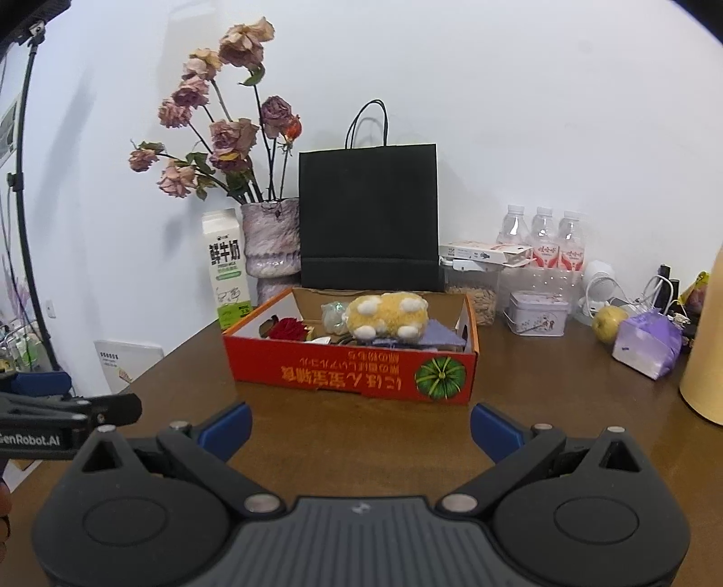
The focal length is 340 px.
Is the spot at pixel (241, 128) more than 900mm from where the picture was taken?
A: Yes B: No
B
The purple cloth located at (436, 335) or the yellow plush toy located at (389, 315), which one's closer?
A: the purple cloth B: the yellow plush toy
B
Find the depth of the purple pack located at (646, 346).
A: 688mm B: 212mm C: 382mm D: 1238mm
C
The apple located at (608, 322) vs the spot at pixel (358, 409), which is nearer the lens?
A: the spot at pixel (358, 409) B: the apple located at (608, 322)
A
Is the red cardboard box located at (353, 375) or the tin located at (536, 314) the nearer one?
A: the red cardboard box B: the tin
A
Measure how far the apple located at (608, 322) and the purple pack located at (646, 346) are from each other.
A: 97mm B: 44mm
A
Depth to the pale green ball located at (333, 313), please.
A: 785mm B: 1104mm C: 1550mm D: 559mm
D
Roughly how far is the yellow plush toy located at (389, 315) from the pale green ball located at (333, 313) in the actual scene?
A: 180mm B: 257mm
A
